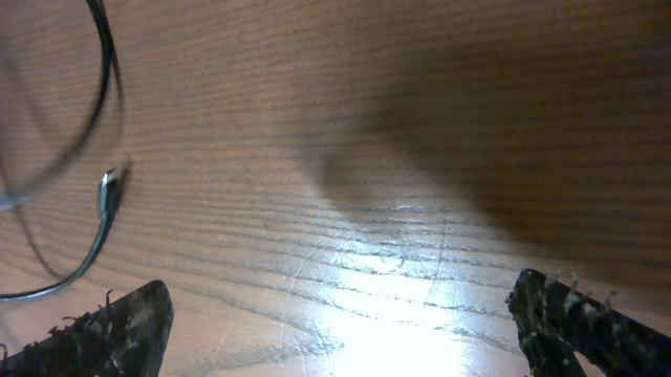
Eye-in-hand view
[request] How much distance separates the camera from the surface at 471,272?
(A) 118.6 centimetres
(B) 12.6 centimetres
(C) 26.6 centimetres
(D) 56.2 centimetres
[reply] (B) 12.6 centimetres
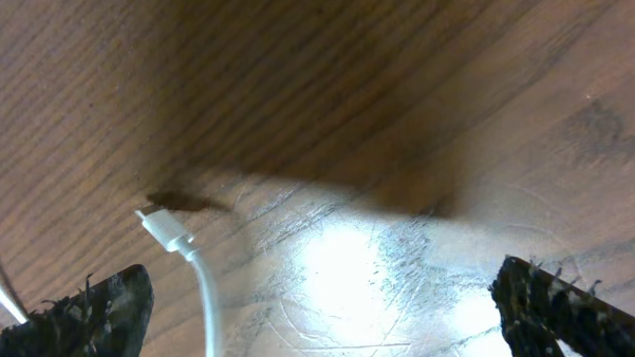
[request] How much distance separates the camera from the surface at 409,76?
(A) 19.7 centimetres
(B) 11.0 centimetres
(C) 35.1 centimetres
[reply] (B) 11.0 centimetres
